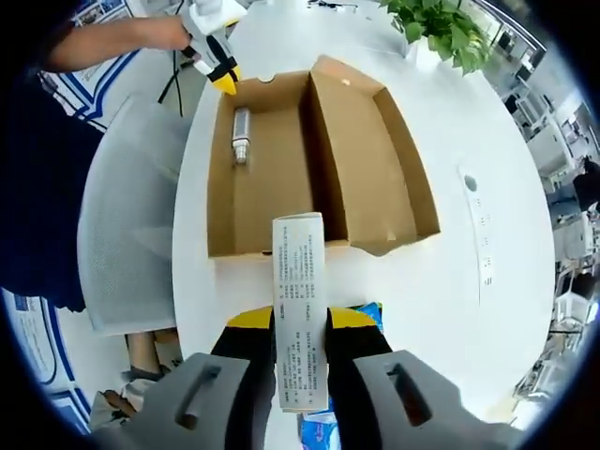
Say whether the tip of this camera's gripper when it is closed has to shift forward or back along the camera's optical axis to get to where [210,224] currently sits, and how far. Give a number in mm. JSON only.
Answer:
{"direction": "forward", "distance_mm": 83}

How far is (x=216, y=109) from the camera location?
364 mm

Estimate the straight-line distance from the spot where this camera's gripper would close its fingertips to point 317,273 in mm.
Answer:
42

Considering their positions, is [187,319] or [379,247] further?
[187,319]

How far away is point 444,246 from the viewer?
275 mm

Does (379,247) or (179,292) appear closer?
(379,247)

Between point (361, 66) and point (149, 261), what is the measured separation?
661 millimetres

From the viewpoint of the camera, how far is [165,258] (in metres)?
0.299

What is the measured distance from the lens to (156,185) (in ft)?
1.000

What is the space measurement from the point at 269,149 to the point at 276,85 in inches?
4.74

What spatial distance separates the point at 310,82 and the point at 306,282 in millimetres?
320

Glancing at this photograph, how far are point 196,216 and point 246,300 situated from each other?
16.3 centimetres

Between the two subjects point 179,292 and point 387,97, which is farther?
point 387,97

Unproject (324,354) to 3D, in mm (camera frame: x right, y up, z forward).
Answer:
(12, -67, 82)

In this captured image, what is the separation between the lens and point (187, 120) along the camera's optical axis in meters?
0.364

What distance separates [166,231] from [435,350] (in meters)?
0.544

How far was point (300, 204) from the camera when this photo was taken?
0.296m

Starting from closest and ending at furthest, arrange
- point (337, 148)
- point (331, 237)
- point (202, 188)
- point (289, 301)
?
point (289, 301) → point (337, 148) → point (331, 237) → point (202, 188)

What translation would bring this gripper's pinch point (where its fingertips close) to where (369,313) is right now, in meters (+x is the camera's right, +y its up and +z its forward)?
(0.077, -0.063, 0.095)

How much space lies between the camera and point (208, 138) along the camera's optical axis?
34.3 centimetres

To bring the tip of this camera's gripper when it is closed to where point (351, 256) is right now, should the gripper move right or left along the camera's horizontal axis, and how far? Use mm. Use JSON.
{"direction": "right", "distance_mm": 62}

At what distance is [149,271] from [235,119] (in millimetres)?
312

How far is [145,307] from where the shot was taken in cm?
22.5

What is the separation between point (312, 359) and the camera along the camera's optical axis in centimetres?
8.2

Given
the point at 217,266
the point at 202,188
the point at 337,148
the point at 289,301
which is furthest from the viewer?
the point at 202,188

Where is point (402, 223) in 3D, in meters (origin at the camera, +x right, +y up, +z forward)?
(0.143, -0.003, 0.252)

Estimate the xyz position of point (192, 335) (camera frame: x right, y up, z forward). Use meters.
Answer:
(-0.181, -0.191, 0.254)
